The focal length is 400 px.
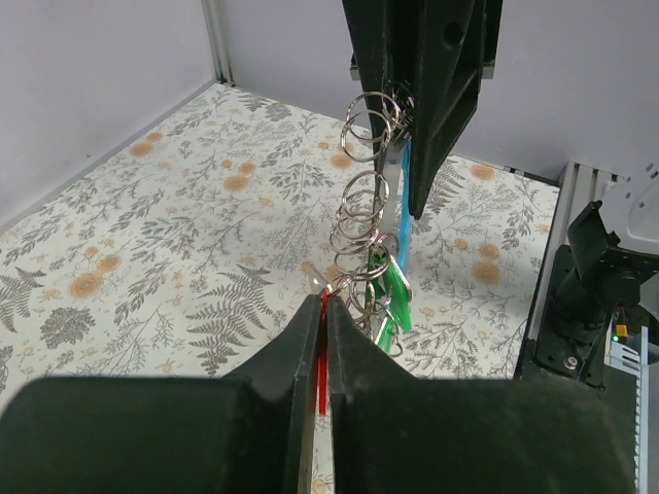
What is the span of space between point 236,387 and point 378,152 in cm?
16.1

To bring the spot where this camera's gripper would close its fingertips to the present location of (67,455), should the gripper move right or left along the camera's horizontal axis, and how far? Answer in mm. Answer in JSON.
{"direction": "left", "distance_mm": 17}

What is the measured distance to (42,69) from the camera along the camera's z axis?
57.7cm

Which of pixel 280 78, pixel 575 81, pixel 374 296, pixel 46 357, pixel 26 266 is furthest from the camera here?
pixel 280 78

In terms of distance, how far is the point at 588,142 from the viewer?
2.180 ft

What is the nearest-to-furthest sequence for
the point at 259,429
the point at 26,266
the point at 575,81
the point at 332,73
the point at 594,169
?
1. the point at 259,429
2. the point at 26,266
3. the point at 575,81
4. the point at 594,169
5. the point at 332,73

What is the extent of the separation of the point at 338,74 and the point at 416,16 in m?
0.649

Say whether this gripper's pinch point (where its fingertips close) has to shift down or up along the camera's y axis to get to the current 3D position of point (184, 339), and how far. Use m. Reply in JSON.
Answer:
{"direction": "down", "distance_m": 0.084}

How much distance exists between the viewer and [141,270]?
538 mm

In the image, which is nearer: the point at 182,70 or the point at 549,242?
the point at 549,242

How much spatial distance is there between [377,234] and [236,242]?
0.426 meters

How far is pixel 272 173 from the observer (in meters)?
0.670

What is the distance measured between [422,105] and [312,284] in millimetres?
363

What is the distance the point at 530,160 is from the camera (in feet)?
2.391

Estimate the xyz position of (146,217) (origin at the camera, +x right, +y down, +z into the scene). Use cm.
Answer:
(-27.9, -5.2, 60.0)

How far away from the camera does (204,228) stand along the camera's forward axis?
0.588 m

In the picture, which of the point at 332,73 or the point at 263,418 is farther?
the point at 332,73

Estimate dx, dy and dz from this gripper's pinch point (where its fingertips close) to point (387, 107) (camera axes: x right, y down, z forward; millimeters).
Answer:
(29, -83, 30)

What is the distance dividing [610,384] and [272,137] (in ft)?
2.051

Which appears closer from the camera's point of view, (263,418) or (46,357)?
(263,418)

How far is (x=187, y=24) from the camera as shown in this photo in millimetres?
781

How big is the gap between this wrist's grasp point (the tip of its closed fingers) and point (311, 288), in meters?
0.369

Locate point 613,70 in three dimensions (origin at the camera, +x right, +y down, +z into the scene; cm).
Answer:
(41.4, -26.8, 58.2)

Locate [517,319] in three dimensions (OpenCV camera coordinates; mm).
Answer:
(231, 84, 495)

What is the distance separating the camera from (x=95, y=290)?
51.5 cm

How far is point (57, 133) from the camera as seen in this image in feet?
2.063

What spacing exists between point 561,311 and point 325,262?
11.84 inches
